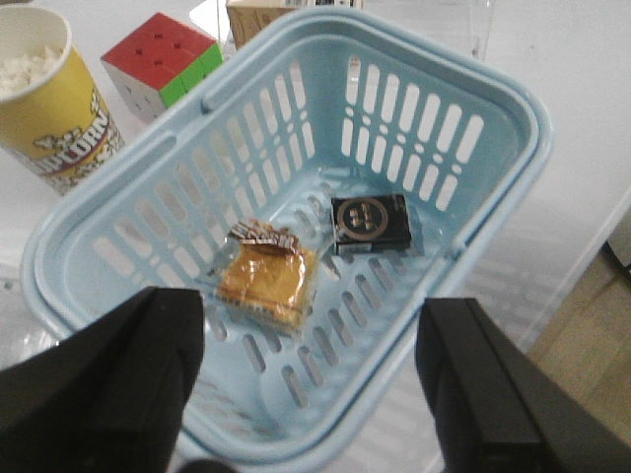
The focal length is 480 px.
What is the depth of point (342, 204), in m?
0.470
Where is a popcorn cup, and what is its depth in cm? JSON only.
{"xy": [57, 127], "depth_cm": 42.0}
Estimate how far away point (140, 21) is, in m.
0.663
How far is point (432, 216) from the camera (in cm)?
48.1
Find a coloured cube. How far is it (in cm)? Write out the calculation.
Pixel: (165, 56)
Endpoints: (121, 93), (197, 32)
Apparent size = sqrt((197 - 121)^2 + (93 - 32)^2) = 97 px
Physical size: about 10.8 cm
Depth = focal length * physical size / apparent size = 480 * 10.8 / 97 = 53.4 cm
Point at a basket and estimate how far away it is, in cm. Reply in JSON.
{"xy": [338, 103], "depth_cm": 45.4}
